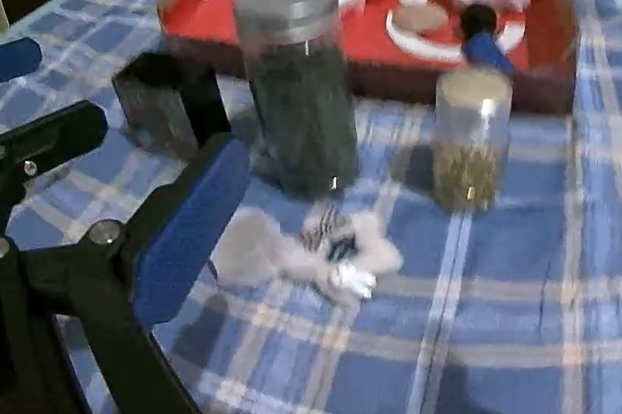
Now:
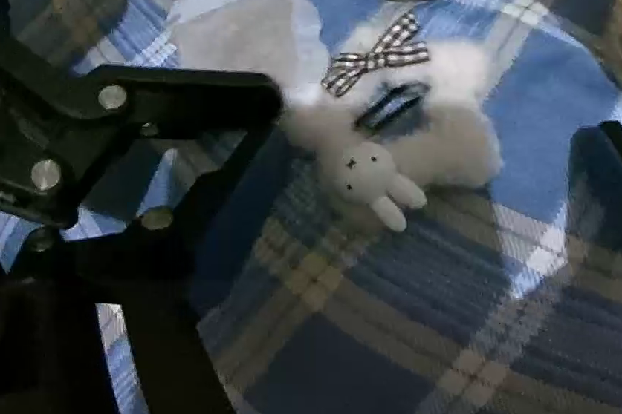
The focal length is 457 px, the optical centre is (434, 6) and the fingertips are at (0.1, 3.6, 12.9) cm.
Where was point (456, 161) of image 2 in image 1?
[382, 263]
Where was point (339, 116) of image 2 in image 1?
[319, 259]
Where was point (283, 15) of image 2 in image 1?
[261, 225]
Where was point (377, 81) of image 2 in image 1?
[328, 240]
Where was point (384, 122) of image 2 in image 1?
[341, 256]
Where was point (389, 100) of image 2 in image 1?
[336, 248]
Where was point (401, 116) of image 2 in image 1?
[346, 253]
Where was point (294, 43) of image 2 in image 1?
[272, 238]
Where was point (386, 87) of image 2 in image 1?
[333, 243]
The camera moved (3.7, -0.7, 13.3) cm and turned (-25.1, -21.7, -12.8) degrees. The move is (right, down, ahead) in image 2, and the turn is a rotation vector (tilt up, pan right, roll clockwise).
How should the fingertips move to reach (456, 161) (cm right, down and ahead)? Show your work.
Match in image 1: (382, 263)
Lens distortion: too large to triangulate
Estimated depth ≈ 10.9 cm
Right of the camera ≈ 0.6 cm
Down from the camera ≈ 3.9 cm
From the fingertips = (right, down, depth) − fingertips = (0.6, 3.9, 10.9) − (0.1, 3.6, 12.9) = (0.5, 0.3, -2.0) cm
Is that point where the fingertips would close? yes
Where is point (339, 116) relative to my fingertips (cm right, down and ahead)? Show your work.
Match in image 1: (319, 259)
Lens distortion: too large to triangulate
Estimated depth ≈ 11.8 cm
Right of the camera ≈ -2.5 cm
Down from the camera ≈ 3.0 cm
From the fingertips = (right, down, depth) − fingertips = (-2.5, 3.0, 11.8) − (0.1, 3.6, 12.9) = (-2.6, -0.6, -1.1) cm
Is that point where the fingertips would close? maybe
